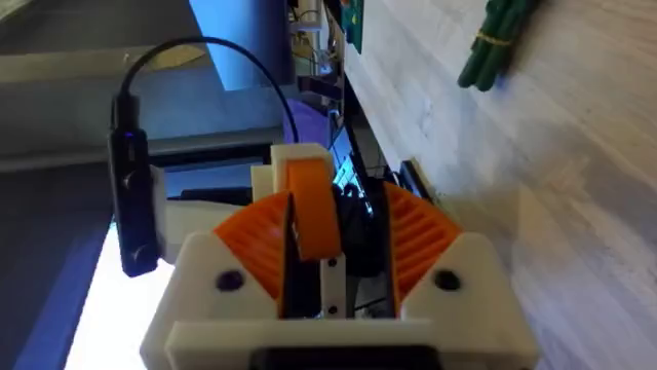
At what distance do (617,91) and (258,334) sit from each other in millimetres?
203

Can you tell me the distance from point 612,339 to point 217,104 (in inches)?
154.17

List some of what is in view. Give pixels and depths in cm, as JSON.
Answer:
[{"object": "dark green vegetable", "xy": [497, 41], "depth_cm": 25.5}]

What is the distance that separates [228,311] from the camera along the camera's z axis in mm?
123

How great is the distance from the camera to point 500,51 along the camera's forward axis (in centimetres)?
26.0

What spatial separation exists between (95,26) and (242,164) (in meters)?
2.038

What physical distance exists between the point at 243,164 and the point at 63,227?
5.701ft

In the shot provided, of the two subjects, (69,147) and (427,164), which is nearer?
(427,164)

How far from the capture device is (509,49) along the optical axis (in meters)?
0.267

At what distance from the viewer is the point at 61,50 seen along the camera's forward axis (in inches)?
139.47

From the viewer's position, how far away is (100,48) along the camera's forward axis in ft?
11.851

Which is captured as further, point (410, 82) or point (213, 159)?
point (213, 159)

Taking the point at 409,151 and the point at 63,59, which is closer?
the point at 409,151

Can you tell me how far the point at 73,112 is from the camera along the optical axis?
11.596ft

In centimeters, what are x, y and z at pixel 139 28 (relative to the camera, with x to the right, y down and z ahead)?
(-200.5, -156.4, 388.0)

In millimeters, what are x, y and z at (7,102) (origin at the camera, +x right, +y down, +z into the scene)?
(-2907, -690, 3352)

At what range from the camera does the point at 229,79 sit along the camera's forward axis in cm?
192.0

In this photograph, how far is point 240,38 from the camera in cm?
169.0
